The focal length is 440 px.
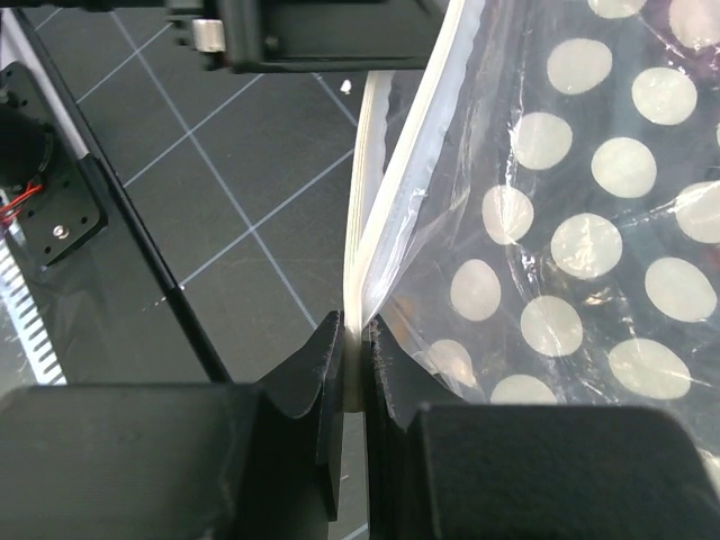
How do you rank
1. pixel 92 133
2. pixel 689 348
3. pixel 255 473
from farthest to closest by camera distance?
pixel 92 133
pixel 689 348
pixel 255 473

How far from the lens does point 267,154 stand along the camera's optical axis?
1.103 feet

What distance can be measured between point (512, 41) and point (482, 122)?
0.040 m

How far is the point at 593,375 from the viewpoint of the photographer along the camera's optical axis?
8.22 inches

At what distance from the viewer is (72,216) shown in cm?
35.6

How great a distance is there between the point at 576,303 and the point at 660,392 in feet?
0.187

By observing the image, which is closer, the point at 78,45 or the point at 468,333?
the point at 468,333

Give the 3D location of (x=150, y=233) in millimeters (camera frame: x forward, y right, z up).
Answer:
(349, -168, 29)

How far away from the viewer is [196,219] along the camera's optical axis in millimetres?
341

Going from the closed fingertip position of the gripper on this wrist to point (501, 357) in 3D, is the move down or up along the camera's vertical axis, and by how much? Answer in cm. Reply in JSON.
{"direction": "down", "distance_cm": 2.3}

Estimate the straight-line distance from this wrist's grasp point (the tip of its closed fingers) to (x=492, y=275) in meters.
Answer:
0.087

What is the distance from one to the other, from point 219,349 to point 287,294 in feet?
0.210

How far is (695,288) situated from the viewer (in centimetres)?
19.6

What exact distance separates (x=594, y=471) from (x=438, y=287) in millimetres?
170

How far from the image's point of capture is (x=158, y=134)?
1.194 feet

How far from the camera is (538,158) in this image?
0.208 m

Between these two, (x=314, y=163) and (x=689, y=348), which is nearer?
(x=689, y=348)

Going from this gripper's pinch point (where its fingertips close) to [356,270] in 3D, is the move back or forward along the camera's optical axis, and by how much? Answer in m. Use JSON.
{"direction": "back", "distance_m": 0.026}

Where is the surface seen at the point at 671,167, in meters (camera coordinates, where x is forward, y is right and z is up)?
(0.197, 0.140, 0.046)

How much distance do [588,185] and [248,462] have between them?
209 millimetres

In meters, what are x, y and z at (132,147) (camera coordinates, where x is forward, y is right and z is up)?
(0.368, -0.193, 0.102)

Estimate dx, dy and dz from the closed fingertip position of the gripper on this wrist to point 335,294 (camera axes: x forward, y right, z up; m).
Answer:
(0.155, -0.015, 0.001)

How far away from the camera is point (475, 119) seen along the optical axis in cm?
20.2

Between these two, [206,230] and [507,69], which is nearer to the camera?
[507,69]

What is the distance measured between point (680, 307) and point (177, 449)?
22.8cm

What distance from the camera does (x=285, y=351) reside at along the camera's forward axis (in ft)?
1.003

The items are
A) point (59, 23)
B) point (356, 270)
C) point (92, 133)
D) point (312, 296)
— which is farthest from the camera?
point (59, 23)
